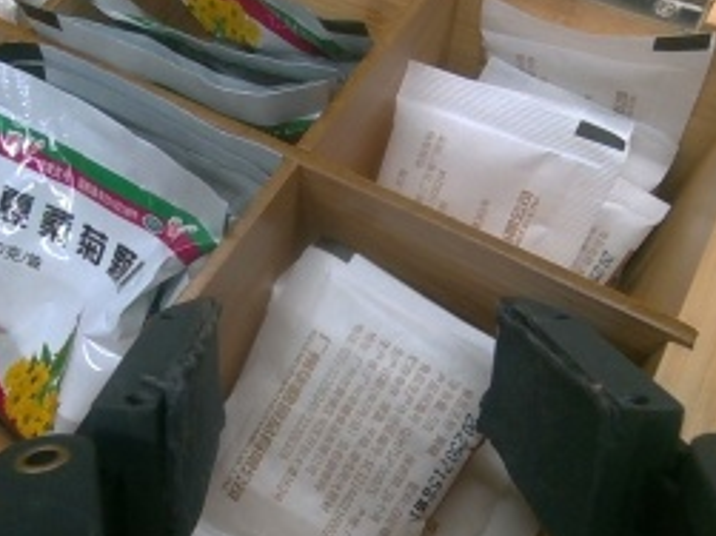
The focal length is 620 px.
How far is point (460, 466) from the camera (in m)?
0.109
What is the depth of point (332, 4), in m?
0.165
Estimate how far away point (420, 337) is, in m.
0.111
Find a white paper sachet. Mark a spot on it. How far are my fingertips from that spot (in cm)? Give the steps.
Where the fingertips would meet: pixel (350, 338), depth ≈ 11.2 cm
White paper sachet: pixel (506, 163), depth ≈ 13.2 cm
Ahead = object depth - fingertip depth = 13.2 - 11.2 = 2.0 cm
Right of the fingertips ≈ 3.5 cm
Down from the fingertips ≈ -3.6 cm
Total distance = √(ahead² + right² + down²) = √(2.0² + 3.5² + (-3.6)²) = 5.4 cm
